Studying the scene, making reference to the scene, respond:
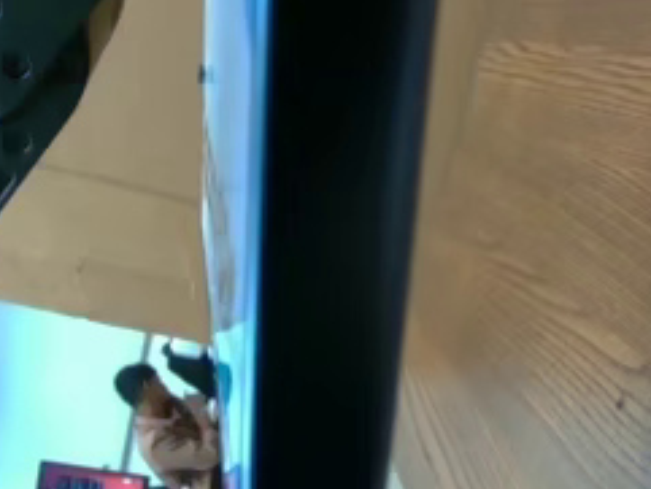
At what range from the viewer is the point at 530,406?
0.61m

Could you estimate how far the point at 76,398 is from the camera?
3.42 m

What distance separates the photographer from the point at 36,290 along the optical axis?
2.960 ft

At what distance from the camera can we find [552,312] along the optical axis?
608 mm

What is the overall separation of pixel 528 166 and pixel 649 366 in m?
0.26

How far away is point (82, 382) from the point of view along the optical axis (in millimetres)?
3429

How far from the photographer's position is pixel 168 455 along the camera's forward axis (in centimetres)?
301.9

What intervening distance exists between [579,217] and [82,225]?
0.51 m

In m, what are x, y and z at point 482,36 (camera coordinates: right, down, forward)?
(0.153, -0.202, 0.887)

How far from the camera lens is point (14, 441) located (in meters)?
3.38

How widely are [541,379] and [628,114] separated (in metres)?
0.18

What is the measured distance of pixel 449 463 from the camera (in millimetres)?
729

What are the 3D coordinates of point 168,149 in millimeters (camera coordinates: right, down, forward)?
(-159, -94, 895)

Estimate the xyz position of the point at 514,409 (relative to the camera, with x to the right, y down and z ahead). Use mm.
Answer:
(136, 120, 630)

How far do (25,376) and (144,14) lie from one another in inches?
111.23

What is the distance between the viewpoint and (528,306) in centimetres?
65.0
